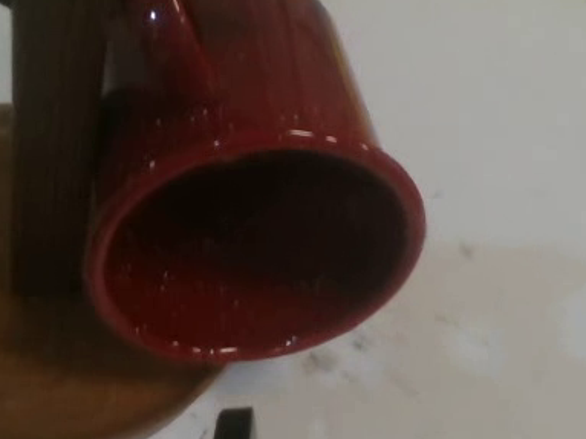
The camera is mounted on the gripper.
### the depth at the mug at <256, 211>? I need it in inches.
13.3in

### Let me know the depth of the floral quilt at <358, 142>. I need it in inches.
The camera can't see the floral quilt from here.

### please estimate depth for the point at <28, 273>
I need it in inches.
12.4in

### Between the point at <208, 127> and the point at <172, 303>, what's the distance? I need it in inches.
3.1in

